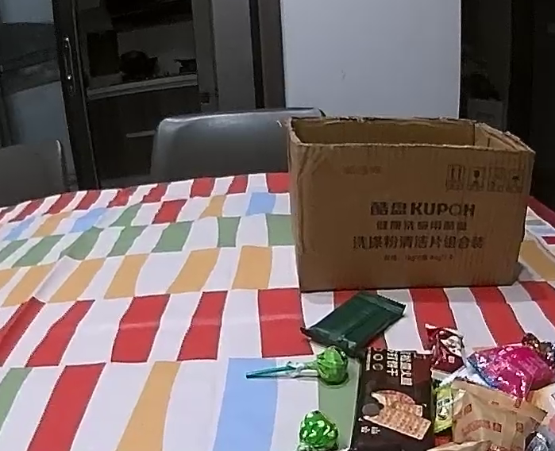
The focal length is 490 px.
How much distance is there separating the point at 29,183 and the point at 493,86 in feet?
11.536

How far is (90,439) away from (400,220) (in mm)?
324

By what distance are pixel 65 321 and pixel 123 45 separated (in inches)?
142.48

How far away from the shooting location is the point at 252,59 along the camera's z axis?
64.30 inches

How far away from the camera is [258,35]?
154.2 cm

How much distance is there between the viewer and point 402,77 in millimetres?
1550

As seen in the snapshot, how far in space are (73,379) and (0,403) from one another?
0.068 meters

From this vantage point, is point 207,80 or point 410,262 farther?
point 207,80

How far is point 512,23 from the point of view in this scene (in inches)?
126.21

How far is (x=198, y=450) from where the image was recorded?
28.9cm

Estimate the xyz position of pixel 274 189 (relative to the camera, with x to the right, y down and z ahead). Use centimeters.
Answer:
(-0.5, -6.0, 80.9)

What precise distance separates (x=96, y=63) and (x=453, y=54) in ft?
9.870

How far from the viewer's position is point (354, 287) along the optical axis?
1.560ft

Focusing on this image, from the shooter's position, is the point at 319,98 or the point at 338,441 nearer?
the point at 338,441

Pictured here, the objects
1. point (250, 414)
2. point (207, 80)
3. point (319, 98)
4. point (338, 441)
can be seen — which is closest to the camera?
point (338, 441)

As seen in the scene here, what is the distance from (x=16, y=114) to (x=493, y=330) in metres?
1.867

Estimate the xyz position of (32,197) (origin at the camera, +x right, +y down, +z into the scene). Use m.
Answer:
(-0.506, -0.079, 0.931)

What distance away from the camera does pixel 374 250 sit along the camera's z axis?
45.8 cm

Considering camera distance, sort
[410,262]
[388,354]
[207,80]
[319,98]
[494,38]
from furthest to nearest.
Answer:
[494,38] > [207,80] > [319,98] > [410,262] > [388,354]

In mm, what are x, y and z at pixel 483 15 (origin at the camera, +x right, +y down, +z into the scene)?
(1560, -1722, 3349)

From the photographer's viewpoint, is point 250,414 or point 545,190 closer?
point 250,414

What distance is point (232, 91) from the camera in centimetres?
176.9

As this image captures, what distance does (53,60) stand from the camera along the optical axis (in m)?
1.639
